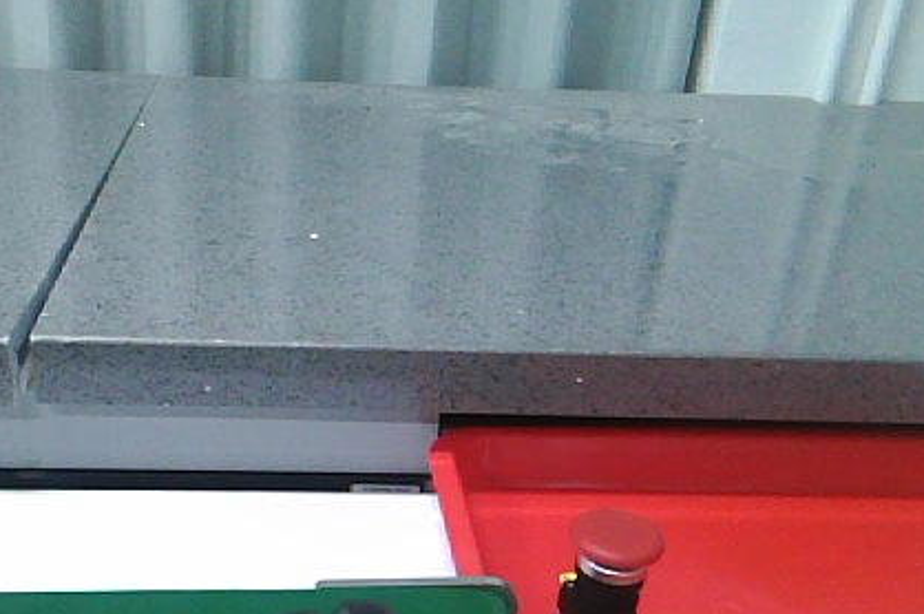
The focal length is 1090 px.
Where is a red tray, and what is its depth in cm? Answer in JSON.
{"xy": [841, 599], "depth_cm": 54.5}
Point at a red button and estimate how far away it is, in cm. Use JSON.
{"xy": [624, 542], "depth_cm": 45.2}
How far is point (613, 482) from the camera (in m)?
0.617
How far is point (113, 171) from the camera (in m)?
0.817
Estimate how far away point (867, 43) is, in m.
1.105
